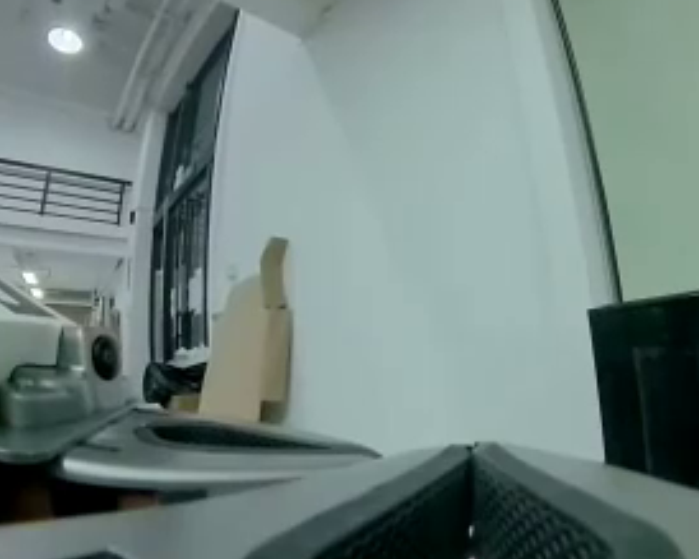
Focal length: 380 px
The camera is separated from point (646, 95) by 0.78 m.
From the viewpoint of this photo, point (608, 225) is 0.87 m away.
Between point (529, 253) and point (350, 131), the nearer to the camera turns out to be point (529, 253).
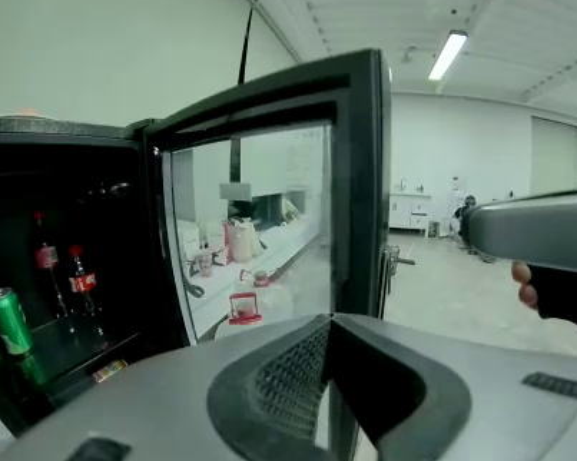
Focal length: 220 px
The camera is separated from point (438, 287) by 1.91 m.
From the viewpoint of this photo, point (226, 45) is 1.35 m away.
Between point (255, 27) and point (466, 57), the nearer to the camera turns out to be point (255, 27).
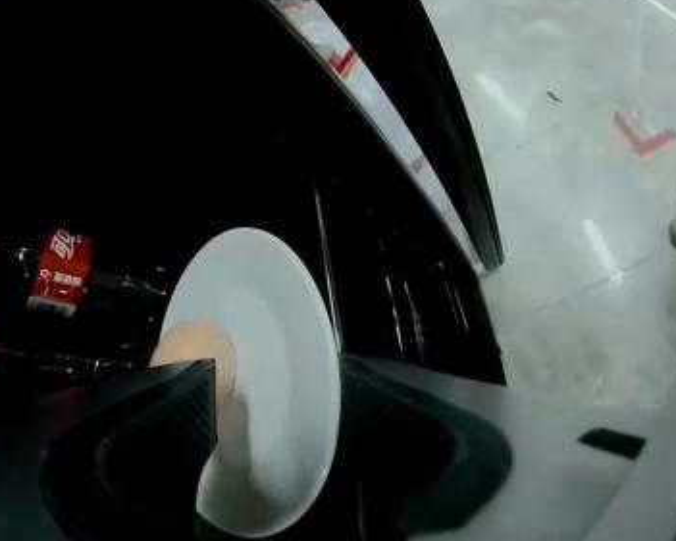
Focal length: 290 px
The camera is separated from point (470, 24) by 0.88 m.
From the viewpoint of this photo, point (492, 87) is 0.80 m away.
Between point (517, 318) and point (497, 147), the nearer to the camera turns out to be point (517, 318).
